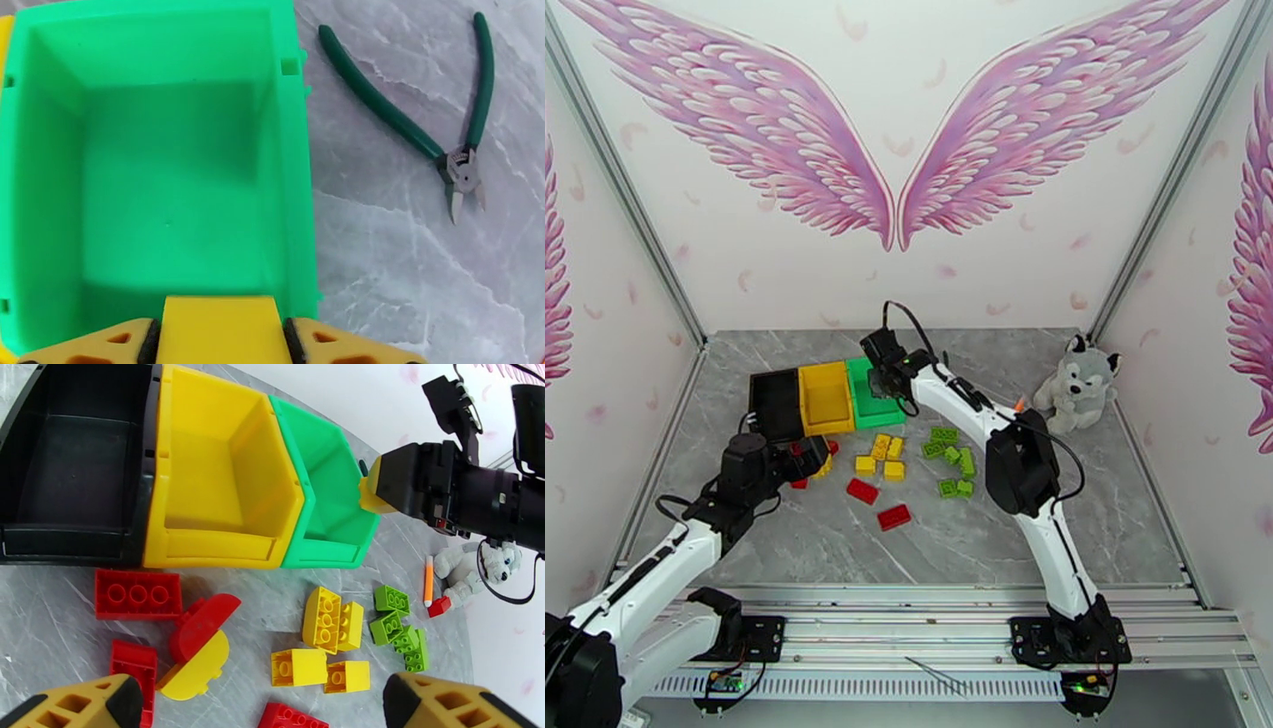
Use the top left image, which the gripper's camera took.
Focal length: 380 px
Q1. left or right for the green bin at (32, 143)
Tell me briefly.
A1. The green bin at (32, 143)? left.

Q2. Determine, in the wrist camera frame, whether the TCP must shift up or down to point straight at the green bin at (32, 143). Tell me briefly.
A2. That's a move up.

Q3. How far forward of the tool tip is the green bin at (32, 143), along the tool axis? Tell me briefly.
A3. Roughly 70 millimeters.

